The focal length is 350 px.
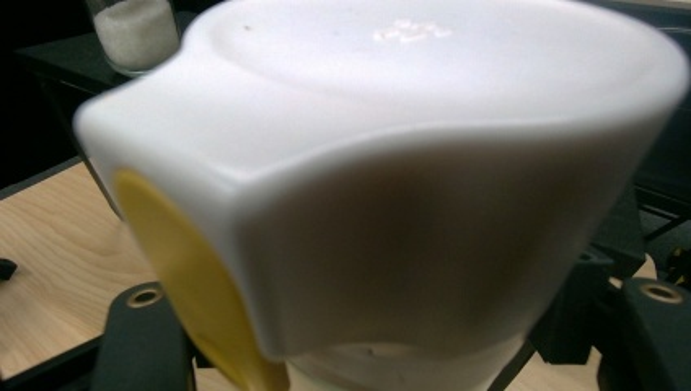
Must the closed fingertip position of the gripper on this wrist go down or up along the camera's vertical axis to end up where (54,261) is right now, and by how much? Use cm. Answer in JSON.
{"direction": "down", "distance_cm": 6.1}

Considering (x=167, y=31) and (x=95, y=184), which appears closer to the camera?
(x=167, y=31)

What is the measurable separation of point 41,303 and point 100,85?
22.6 centimetres

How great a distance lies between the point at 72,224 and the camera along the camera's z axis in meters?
0.42

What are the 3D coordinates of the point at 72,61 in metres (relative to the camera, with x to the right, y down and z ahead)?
(-0.226, -0.113, 0.292)

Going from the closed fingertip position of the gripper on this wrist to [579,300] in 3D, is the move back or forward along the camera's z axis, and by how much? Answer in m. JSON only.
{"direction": "back", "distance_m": 0.036}

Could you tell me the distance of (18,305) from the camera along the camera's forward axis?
0.34m

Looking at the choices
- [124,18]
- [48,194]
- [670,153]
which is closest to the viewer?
[124,18]

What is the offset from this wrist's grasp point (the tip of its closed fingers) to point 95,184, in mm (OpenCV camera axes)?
(-343, -24, 359)

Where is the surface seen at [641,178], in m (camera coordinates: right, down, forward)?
(0.721, -0.045, 0.851)

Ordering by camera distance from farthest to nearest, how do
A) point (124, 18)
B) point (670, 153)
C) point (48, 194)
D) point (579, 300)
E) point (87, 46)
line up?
point (670, 153) → point (48, 194) → point (87, 46) → point (124, 18) → point (579, 300)

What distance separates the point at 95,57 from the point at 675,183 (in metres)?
1.14

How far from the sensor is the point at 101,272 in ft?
1.21

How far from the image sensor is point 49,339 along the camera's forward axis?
1.024 ft

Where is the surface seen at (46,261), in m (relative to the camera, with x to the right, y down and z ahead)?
(-0.318, 0.069, 0.375)

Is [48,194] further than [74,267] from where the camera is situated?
Yes

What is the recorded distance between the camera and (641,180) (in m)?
0.85

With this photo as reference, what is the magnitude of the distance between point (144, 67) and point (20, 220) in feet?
1.00

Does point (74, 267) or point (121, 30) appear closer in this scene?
point (121, 30)

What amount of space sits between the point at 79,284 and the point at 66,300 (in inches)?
0.74

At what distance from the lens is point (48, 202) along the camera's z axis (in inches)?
17.43

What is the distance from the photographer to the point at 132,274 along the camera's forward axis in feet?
1.21

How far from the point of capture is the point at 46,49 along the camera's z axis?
31.0cm

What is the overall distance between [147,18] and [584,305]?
30.0 centimetres

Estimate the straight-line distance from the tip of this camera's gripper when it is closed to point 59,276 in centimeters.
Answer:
39.9

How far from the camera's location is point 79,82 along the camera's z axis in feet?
0.92

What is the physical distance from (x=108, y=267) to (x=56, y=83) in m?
0.19
